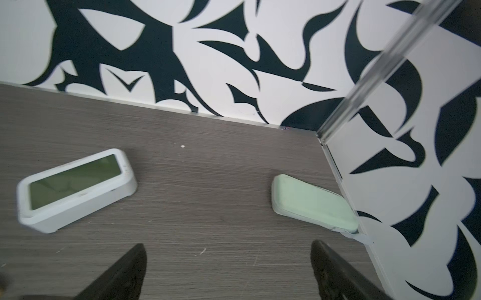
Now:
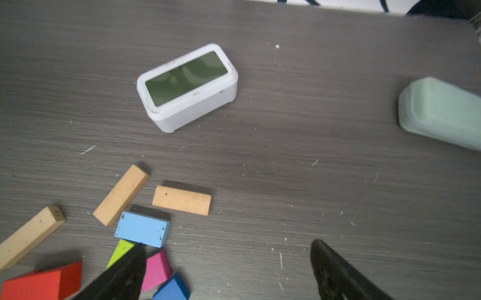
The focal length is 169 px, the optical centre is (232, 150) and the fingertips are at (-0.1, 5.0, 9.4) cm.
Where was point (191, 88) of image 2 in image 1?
[79, 189]
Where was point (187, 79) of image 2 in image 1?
[80, 179]
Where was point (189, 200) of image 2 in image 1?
out of view
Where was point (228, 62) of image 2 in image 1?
[125, 164]
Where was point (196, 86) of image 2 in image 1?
[85, 187]
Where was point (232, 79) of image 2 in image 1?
[124, 179]
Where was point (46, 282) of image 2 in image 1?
out of view
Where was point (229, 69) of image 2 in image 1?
[123, 170]
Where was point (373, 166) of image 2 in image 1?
[253, 249]
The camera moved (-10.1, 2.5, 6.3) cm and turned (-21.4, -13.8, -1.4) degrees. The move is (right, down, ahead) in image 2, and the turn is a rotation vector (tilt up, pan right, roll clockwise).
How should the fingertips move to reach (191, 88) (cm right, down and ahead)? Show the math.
Match in image 1: (79, 189)
Lens distortion: small
Without the rotation = (79, 189) rotated by (21.4, 13.8, 1.4) degrees = (142, 121)
Shift in x = 142 - 191 = -49 px
Pixels from centre = 142 - 232 = -90 px
Depth = (focal length * move right - pixels from centre * move ahead) / shift = (169 * (-10.1) - (-90) * 6.3) / (-49) = (-1706.9 - (-567)) / (-49) = -1139.9 / (-49) = 23.3 cm
Right of the camera ≈ -5.7 cm
Down from the camera ≈ -8.1 cm
From the fingertips = (right, down, depth) - fingertips = (-5.7, -8.1, 23.3) - (-0.1, 5.0, 9.4) = (-5.6, -13.1, 13.9) cm
Between the fingers? no
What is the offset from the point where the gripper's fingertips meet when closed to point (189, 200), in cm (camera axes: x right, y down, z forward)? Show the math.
Match in image 1: out of view, so can't triangulate
Estimated depth ≈ 22.4 cm
Right of the camera ≈ -5.7 cm
Down from the camera ≈ 6.2 cm
From the fingertips = (right, down, depth) - fingertips = (-5.7, 6.2, 22.4) - (-0.1, 5.0, 9.4) = (-5.6, 1.2, 13.0) cm
Between the fingers? no
